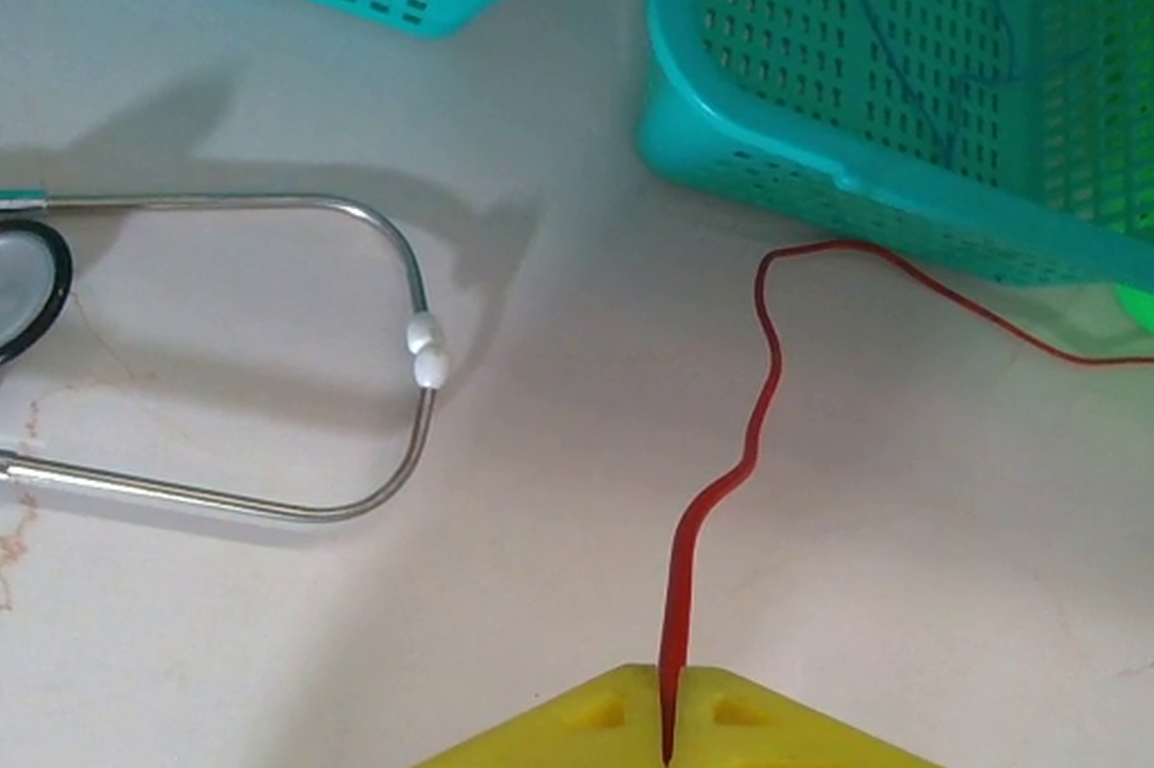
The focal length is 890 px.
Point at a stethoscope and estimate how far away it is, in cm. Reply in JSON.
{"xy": [5, 277], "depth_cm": 24.4}
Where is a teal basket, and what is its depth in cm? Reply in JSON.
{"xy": [997, 64], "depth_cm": 42.8}
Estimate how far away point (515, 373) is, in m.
0.306
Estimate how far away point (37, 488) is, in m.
0.243
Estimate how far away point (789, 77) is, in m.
0.374
